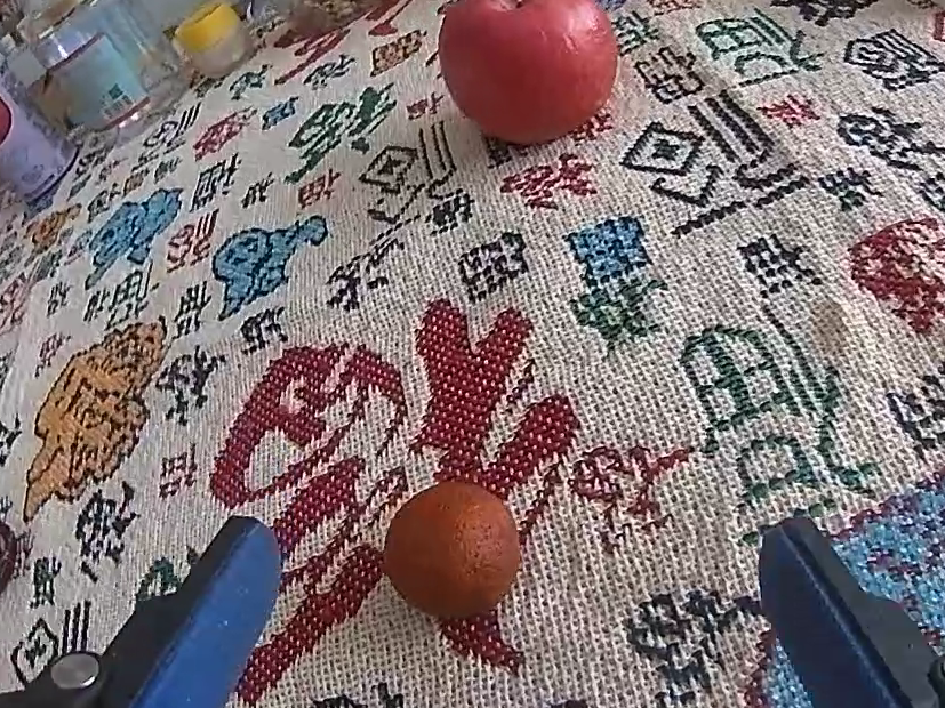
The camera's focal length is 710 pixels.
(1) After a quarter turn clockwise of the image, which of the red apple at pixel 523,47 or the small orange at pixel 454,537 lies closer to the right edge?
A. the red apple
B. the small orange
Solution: A
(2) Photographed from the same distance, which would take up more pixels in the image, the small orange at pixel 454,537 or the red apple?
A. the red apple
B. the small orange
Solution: A
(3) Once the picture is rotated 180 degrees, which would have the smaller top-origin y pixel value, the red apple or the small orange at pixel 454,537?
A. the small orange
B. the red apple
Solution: A
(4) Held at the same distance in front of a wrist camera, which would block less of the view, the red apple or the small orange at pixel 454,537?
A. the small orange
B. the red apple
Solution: A
